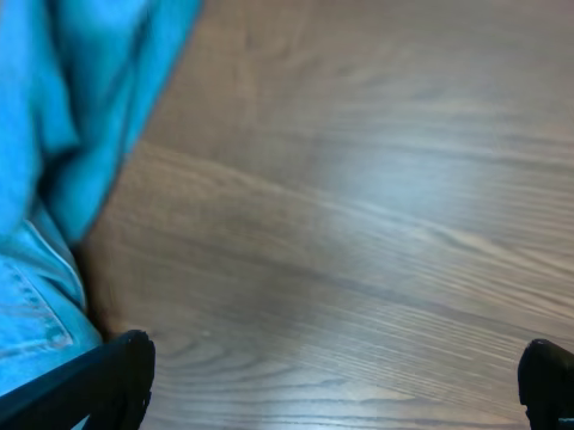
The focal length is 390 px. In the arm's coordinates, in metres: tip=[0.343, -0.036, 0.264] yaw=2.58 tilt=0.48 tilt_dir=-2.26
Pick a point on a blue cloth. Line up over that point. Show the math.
Blue cloth: at (79, 54)
Spot straight below the gripper: (319, 258)
Gap right in the image ≈ -0.193 m
Gap up in the image ≈ 0.167 m
Image right, in the arm's axes = (cos(yaw), sin(yaw)) = (cos(2.58), sin(2.58)) = (-0.846, 0.533)
Image up, in the arm's axes = (-sin(yaw), cos(yaw)) = (-0.533, -0.846)
Move = gap right × image right + gap up × image up = -0.193 × (-0.846, 0.533) + 0.167 × (-0.533, -0.846) = (0.074, -0.244) m
Goal = tip + move = (0.343, -0.036) + (0.074, -0.244) = (0.417, -0.280) m
Length of the move = √(0.074² + (-0.244)²) = 0.255 m
Lined up before the move (within 0.02 m)? 0.255 ≥ 0.02, so no
